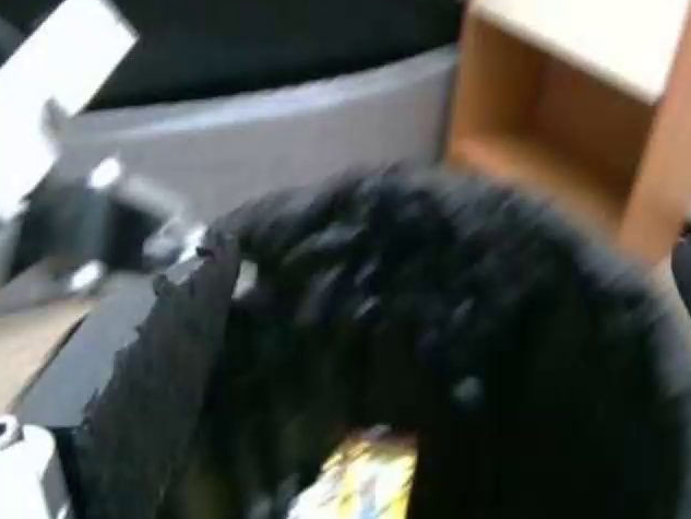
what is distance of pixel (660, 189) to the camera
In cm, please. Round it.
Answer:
~84 cm
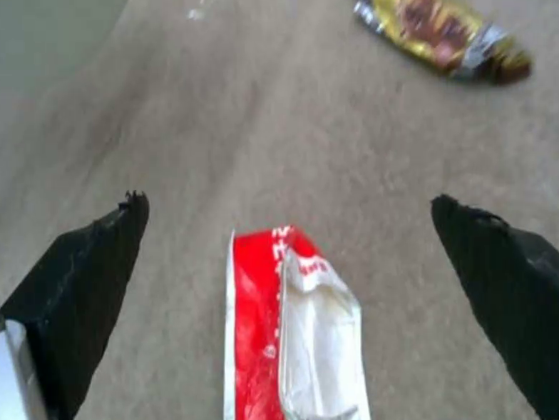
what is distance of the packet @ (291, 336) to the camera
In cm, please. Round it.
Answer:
~23 cm
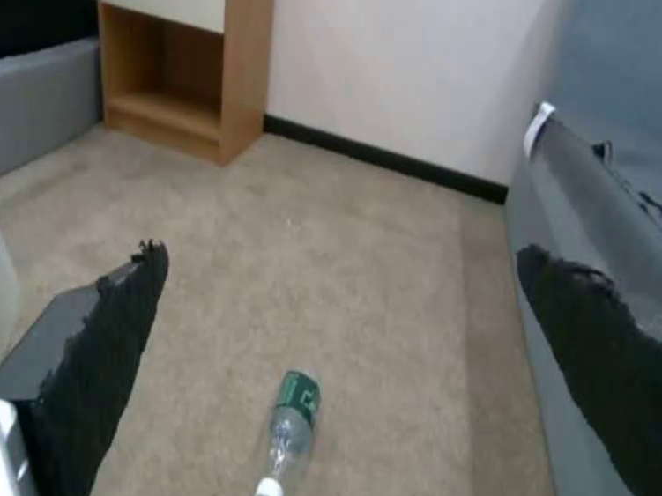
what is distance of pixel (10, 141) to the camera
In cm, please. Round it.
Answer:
~96 cm
